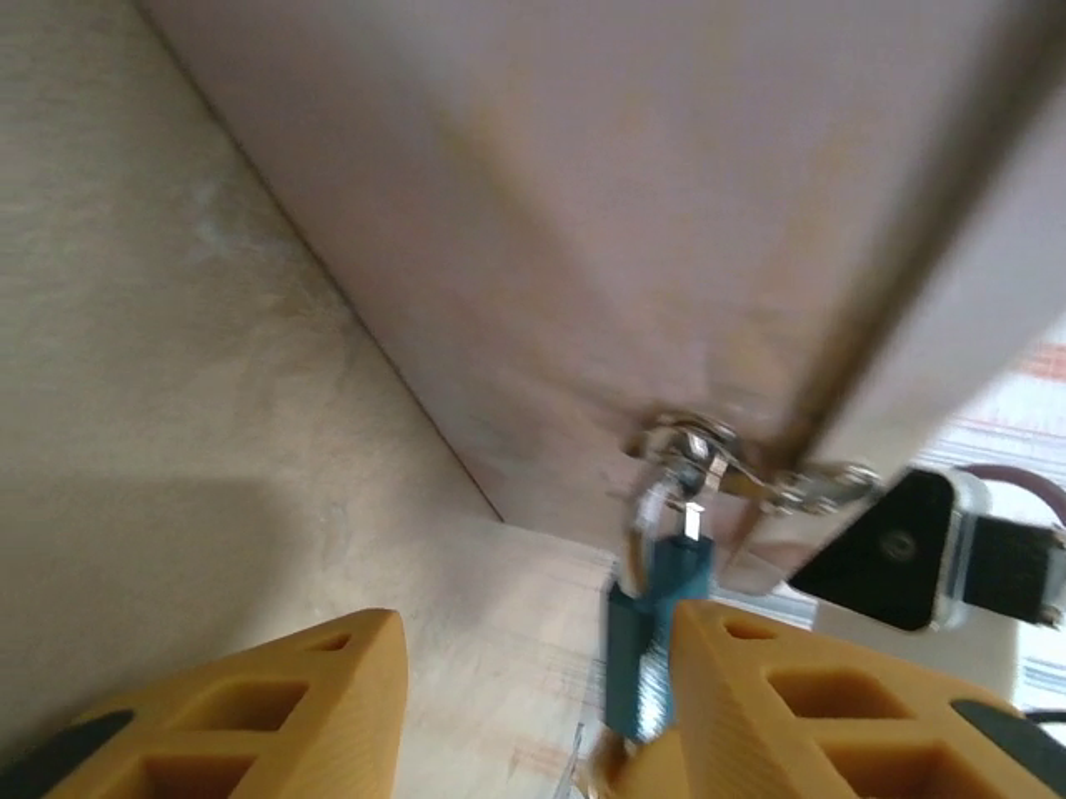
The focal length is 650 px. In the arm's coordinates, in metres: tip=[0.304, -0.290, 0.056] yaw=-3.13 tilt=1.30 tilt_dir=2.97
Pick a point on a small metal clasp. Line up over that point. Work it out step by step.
Small metal clasp: at (713, 453)
Spot straight below the gripper: (286, 576)
Offset right in the image: about 0.027 m
Offset up in the image: about 0.017 m
Image right, in the arm's axes = (cos(yaw), sin(yaw)) = (cos(-3.13), sin(-3.13)) = (-1.000, -0.012)
Image up, in the arm's axes = (-sin(yaw), cos(yaw)) = (0.012, -1.000)
Move = offset right * image right + offset up * image up = 0.027 * (-1.000, -0.012) + 0.017 * (0.012, -1.000) = (-0.027, -0.017) m
New position = tip + move = (0.304, -0.290) + (-0.027, -0.017) = (0.277, -0.307) m
Length of the move = sqrt((-0.027)^2 + (-0.017)^2) = 0.032 m
Lined up to begin with (within 0.02 m)? 0.032 >= 0.02, so no
